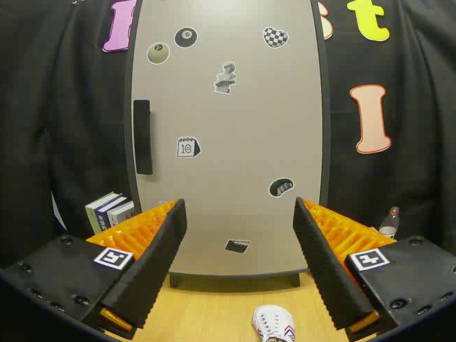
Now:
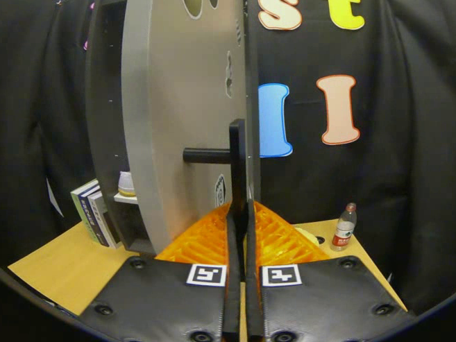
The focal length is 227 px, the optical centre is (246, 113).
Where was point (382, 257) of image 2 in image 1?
hidden
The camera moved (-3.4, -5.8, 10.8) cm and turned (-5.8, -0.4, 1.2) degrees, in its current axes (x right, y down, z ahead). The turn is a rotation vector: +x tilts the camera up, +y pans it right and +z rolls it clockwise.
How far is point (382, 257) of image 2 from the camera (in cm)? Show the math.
Same point in image 1: hidden, so can't triangulate
Depth ~ 41.9 cm
